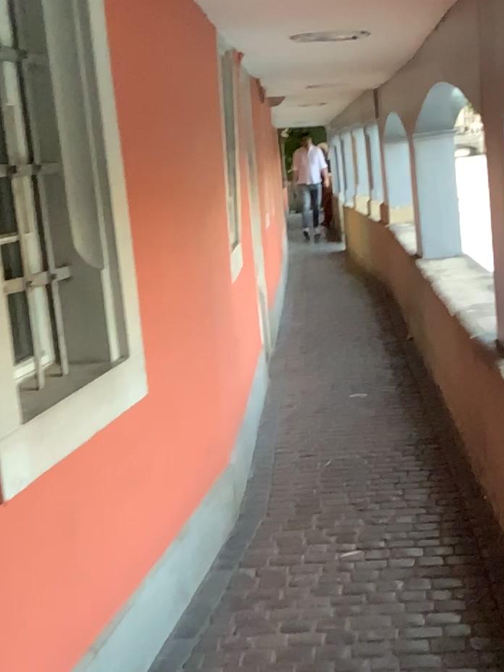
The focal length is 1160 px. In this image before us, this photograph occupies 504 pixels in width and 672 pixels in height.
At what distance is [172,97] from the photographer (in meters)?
3.96

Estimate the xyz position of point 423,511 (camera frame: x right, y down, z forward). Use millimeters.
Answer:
(657, 674, 4402)

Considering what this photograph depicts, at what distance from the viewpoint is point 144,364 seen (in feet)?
11.7

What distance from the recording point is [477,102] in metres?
3.94

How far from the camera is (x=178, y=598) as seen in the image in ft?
12.0

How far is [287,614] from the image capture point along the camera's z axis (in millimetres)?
3541

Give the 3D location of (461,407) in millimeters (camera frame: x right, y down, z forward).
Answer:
(788, 271, 4328)

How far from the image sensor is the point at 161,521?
363cm

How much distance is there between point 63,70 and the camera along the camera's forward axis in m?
3.07

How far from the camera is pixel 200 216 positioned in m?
4.20

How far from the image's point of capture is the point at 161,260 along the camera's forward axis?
3.83 metres
